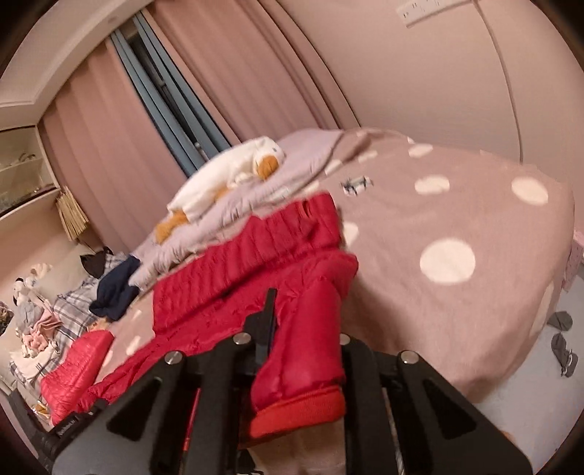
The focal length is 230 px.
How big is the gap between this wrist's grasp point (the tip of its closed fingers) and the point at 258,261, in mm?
233

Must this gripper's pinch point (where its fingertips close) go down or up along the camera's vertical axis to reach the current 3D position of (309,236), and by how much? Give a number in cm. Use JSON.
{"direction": "up", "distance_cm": 4.1}

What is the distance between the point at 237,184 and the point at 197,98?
87.2 cm

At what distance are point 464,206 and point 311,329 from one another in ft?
0.958

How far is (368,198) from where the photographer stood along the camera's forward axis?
40.6cm

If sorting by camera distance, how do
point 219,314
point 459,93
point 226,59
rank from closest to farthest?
point 219,314
point 459,93
point 226,59

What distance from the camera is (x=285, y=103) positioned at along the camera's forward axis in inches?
50.90

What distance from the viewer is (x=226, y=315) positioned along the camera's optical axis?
0.299 m

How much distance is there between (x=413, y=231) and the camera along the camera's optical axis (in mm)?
271

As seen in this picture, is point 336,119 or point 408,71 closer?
point 408,71

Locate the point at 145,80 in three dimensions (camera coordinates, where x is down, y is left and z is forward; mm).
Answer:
(-1109, 1031, 1016)

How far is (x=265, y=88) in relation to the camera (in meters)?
1.224

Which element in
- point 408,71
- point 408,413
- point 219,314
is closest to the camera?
point 408,413

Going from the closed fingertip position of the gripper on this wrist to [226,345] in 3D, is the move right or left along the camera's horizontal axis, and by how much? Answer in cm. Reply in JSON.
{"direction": "left", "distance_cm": 2.7}

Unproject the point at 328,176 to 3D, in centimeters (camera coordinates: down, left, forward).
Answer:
(-17.9, -10.2, 62.0)

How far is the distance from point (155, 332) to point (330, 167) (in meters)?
0.635

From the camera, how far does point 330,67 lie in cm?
121.1

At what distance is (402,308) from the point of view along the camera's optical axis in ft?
0.652

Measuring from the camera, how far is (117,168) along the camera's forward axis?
1243 millimetres

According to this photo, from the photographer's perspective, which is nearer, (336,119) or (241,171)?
(241,171)

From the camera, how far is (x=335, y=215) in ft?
1.240

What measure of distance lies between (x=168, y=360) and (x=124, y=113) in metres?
1.833

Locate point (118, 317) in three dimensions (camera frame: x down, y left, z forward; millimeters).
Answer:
(301, 673, 630)

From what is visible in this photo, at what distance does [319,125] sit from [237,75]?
669mm

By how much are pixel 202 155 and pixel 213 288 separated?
130.3 cm

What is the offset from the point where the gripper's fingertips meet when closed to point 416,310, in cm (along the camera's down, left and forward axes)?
(3.3, -11.9, 5.9)
